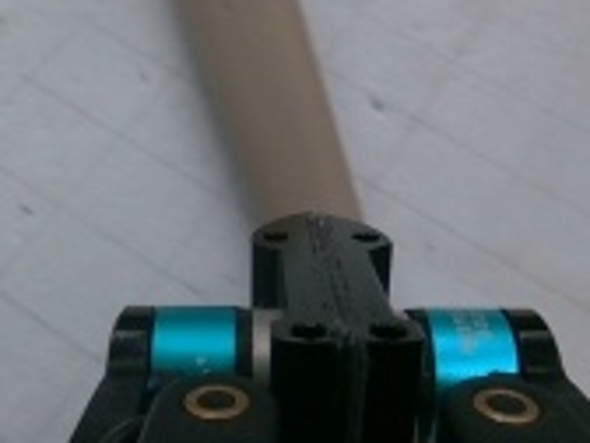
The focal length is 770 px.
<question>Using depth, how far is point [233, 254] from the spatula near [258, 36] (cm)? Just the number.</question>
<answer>4.5</answer>
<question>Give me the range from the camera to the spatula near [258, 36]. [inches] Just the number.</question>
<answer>6.1</answer>
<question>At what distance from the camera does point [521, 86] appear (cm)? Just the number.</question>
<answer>17.4</answer>
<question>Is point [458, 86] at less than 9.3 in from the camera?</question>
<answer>yes</answer>
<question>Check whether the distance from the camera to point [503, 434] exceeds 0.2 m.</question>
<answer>no</answer>
